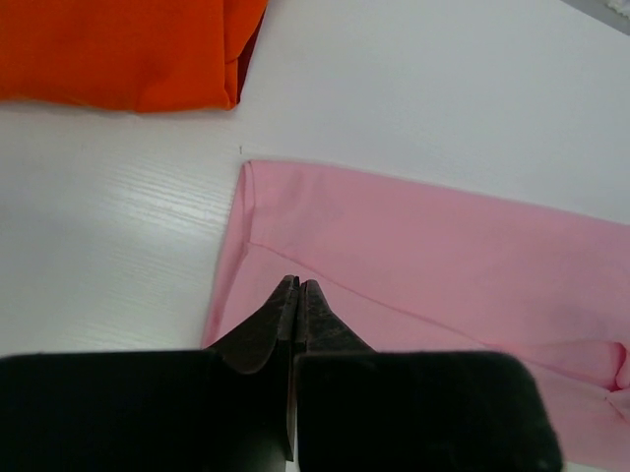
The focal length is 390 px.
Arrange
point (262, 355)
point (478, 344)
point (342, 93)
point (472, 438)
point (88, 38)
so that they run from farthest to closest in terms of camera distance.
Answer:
1. point (478, 344)
2. point (342, 93)
3. point (88, 38)
4. point (262, 355)
5. point (472, 438)

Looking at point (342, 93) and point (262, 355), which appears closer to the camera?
point (262, 355)

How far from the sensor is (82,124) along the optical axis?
28.0cm

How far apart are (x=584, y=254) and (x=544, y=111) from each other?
0.143 m

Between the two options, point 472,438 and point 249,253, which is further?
point 249,253

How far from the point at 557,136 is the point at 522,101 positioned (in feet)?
0.163

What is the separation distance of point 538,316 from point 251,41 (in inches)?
13.82

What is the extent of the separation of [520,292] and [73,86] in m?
0.394

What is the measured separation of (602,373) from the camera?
1.236ft

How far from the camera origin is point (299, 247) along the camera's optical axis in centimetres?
31.3

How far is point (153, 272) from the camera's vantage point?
0.291 metres

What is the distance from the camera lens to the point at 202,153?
298 mm

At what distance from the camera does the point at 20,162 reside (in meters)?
0.271

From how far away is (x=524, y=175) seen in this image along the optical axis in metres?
0.359

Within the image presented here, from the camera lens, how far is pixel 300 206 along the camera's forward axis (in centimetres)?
31.3

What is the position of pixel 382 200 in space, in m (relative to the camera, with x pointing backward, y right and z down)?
(-0.329, 0.055, -0.035)

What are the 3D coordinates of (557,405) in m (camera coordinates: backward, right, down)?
(-0.367, 0.231, 0.158)

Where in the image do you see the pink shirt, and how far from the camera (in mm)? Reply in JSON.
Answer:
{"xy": [443, 266], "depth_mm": 341}
